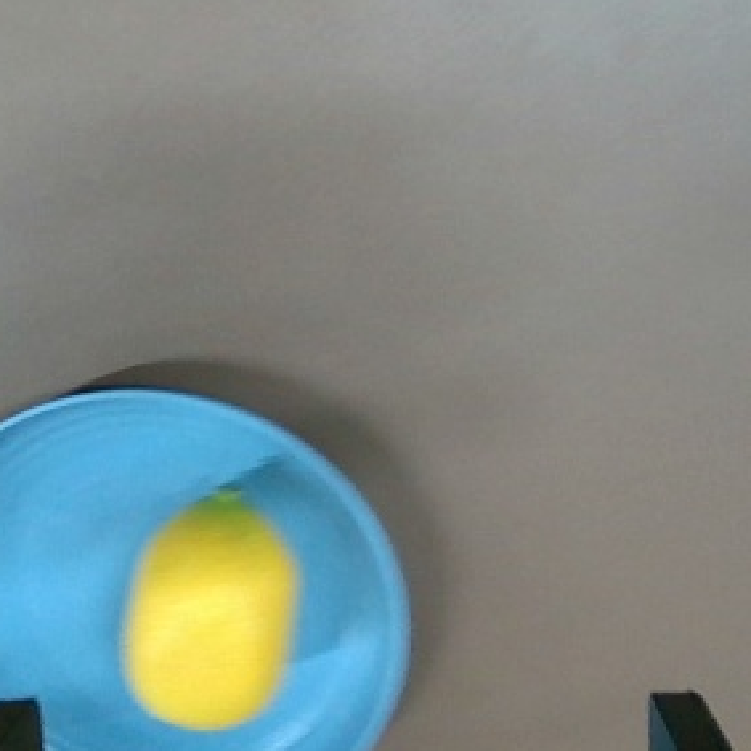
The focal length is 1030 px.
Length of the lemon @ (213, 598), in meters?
0.085
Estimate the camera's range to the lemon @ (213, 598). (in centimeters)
36.0
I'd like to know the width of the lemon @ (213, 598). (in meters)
0.059
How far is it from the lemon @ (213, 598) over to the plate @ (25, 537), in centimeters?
9.5
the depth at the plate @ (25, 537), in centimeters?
40.4
